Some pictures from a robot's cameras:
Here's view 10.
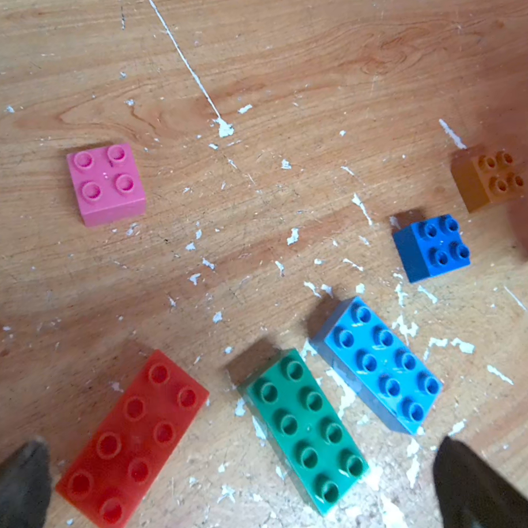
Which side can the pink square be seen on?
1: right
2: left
2
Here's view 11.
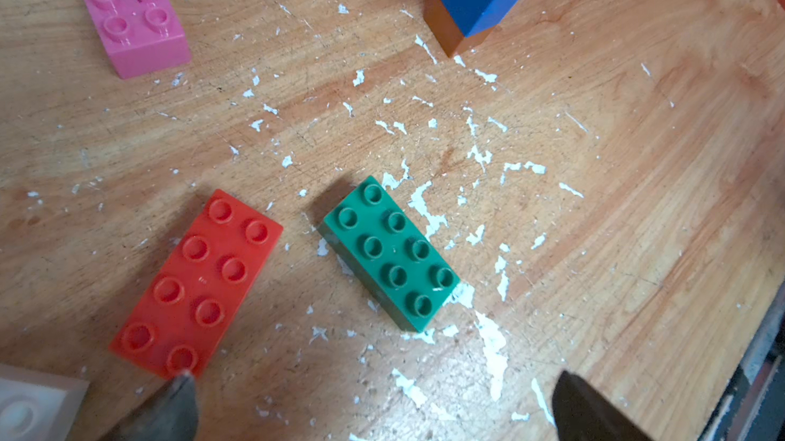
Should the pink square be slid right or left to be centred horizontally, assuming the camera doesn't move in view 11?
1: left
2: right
2
